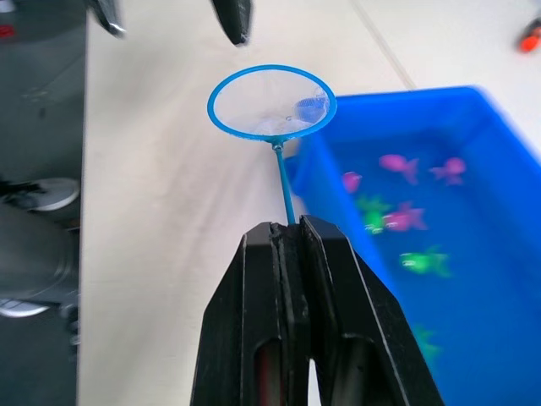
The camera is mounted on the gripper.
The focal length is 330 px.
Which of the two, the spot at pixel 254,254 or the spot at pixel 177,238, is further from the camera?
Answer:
The spot at pixel 177,238.
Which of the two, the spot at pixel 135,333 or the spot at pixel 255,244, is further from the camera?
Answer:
The spot at pixel 135,333.
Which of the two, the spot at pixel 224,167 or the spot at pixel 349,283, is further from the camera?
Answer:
The spot at pixel 224,167.
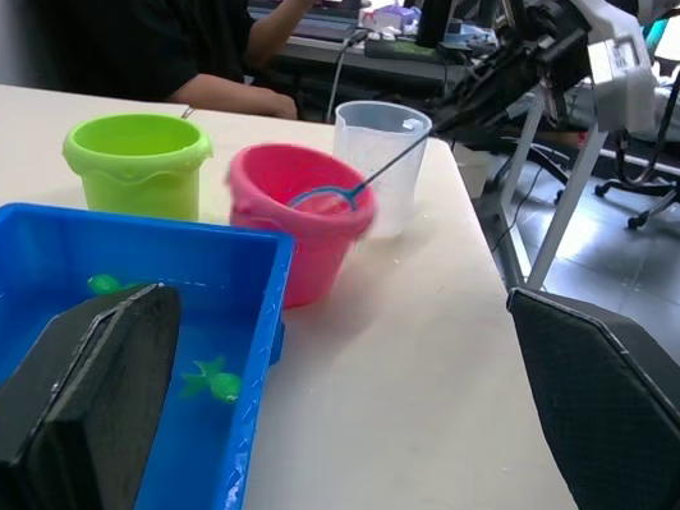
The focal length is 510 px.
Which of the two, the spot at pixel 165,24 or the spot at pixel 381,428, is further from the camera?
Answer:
The spot at pixel 165,24.
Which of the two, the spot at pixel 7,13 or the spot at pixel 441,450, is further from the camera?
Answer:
The spot at pixel 7,13.
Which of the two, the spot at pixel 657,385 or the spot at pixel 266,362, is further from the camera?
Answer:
The spot at pixel 266,362.
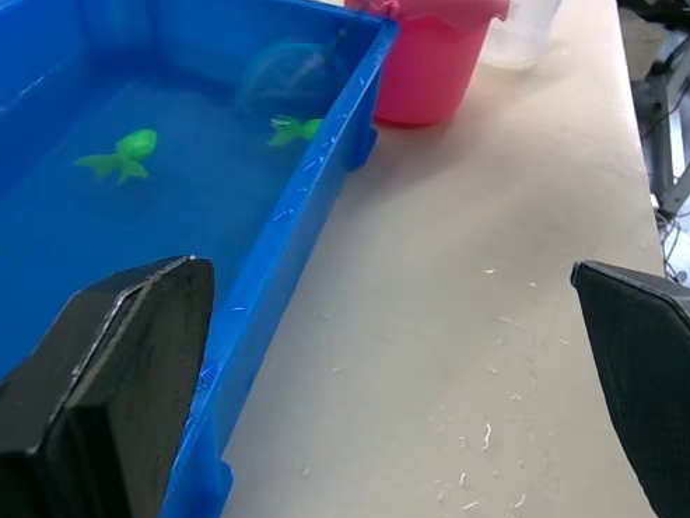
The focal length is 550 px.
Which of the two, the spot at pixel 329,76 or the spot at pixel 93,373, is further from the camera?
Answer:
The spot at pixel 329,76.
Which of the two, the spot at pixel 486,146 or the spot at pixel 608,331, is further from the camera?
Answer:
The spot at pixel 486,146.
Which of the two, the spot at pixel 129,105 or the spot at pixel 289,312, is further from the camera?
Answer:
The spot at pixel 129,105.
